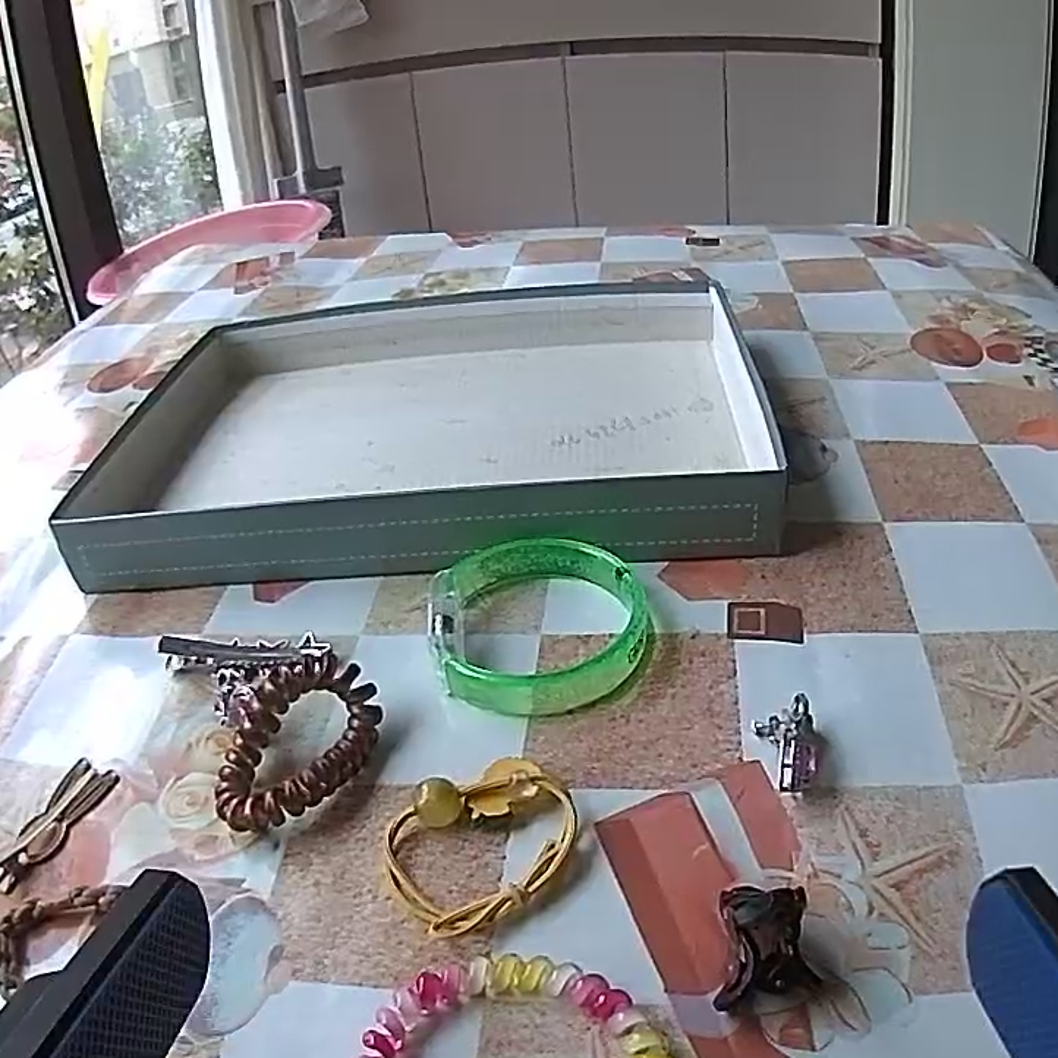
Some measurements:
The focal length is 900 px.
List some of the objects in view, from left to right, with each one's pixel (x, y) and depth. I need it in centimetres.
- brown coiled hair tie: [245, 806]; 23.6 cm
- red plastic chair: [298, 223]; 127.7 cm
- green plastic bracelet: [453, 591]; 30.2 cm
- yellow hair tie: [509, 787]; 24.3 cm

